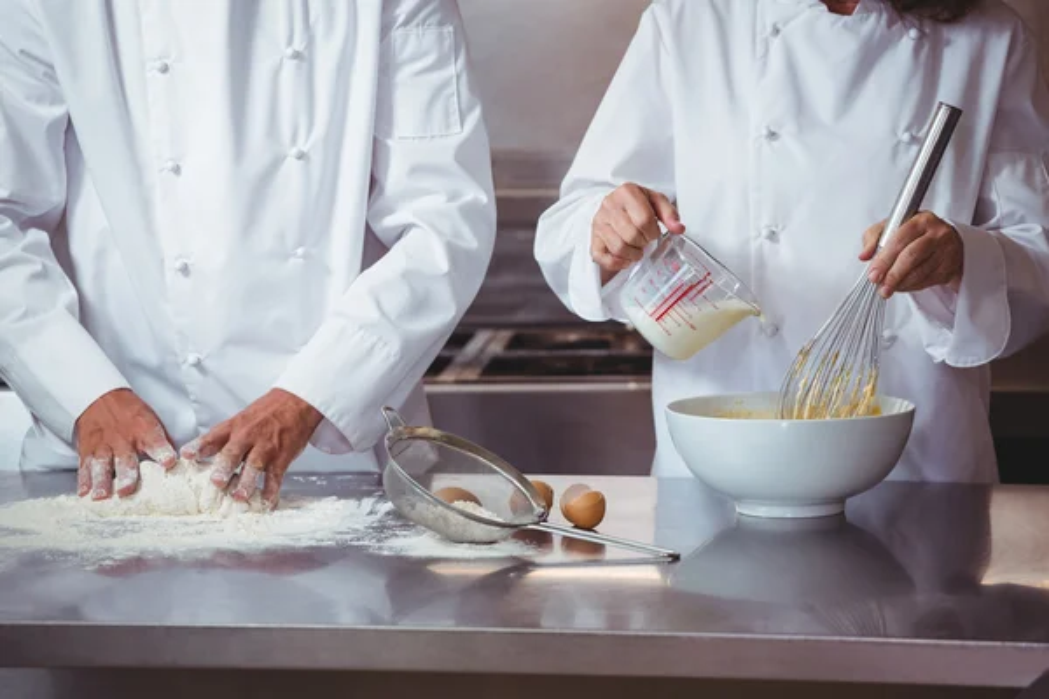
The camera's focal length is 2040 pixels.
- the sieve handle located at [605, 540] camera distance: 6.4 feet.
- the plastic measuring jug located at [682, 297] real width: 0.4 feet.
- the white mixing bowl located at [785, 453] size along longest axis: 0.7 feet.
